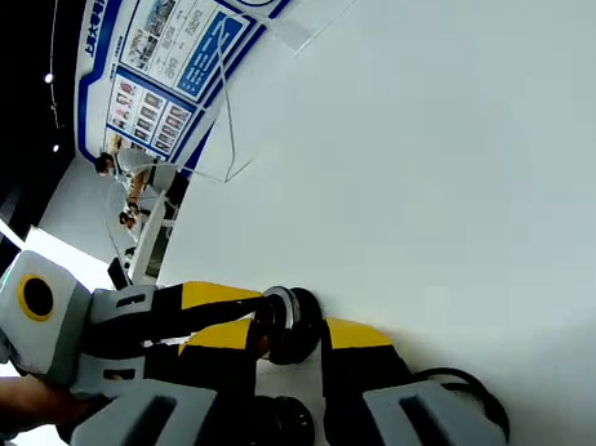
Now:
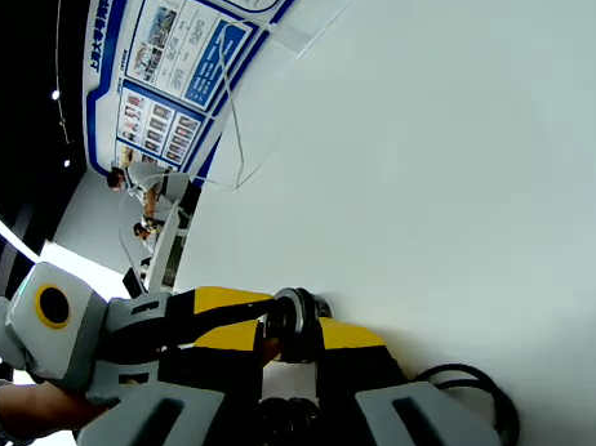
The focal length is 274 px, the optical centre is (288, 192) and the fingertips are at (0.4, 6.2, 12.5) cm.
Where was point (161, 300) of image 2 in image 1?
[148, 294]
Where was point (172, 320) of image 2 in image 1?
[158, 314]
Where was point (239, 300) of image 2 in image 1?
[228, 297]
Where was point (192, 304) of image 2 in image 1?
[180, 299]
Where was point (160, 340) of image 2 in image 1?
[145, 335]
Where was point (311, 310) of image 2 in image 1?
[303, 309]
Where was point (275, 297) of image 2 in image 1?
[264, 294]
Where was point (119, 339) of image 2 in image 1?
[103, 332]
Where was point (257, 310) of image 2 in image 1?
[246, 307]
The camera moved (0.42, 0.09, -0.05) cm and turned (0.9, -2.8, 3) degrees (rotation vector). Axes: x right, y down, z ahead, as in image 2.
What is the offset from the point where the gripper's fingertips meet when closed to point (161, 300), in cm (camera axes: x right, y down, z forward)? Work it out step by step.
In image 1: (148, 294)
Lens distortion: too large to triangulate
Estimated depth ≈ 15.4 cm
Right of the camera ≈ -8.2 cm
Down from the camera ≈ 7.0 cm
From the fingertips = (right, down, depth) − fingertips = (-8.2, 7.0, 15.4) − (0.4, 6.2, 12.5) = (-8.6, 0.8, 2.9) cm
Between the fingers? no
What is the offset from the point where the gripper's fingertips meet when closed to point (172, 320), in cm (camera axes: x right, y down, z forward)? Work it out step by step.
In image 1: (158, 314)
Lens distortion: too large to triangulate
Estimated depth ≈ 14.0 cm
Right of the camera ≈ -7.0 cm
Down from the camera ≈ 7.6 cm
From the fingertips = (right, down, depth) − fingertips = (-7.0, 7.6, 14.0) − (0.4, 6.2, 12.5) = (-7.4, 1.4, 1.5) cm
Between the fingers? no
